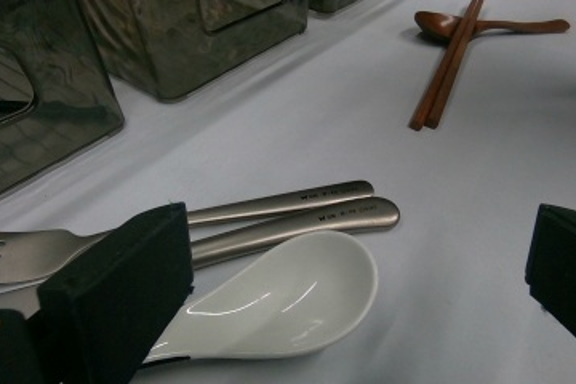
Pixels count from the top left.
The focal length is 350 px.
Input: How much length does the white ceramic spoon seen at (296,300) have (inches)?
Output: I'd put the white ceramic spoon seen at (296,300) at 2.7 in.
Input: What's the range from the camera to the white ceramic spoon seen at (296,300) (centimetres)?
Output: Estimated at 12.7 cm.
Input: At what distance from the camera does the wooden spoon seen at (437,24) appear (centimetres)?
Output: 29.4 cm from the camera.
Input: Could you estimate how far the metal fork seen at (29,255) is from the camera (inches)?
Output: 5.3 in, roughly.
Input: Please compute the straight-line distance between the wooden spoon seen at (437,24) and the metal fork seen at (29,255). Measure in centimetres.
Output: I'd say 31.3 cm.
